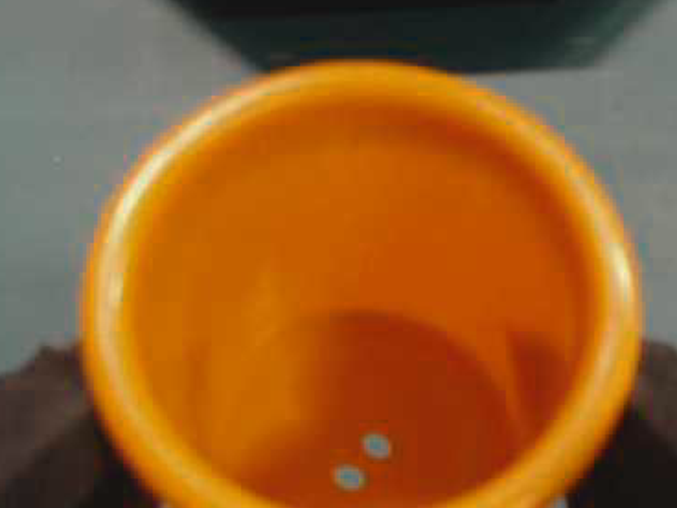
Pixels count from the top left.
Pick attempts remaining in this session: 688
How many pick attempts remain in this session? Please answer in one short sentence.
There are 688 pick attempts remaining in this session.

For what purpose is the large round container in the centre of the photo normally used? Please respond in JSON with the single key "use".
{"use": "holding drinks or small items"}

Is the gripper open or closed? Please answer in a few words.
Open, around the container.

So is the surface at (536,28) further from the camera than 5 inches, would you say? (Y/N)
Y

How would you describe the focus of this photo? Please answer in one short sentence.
The photo is soft and somewhat blurry, with little fine detail.

Give me the direct distance from the cup seen at (359,339) to the surface at (409,43). Give it in inches. Number only.
5.3

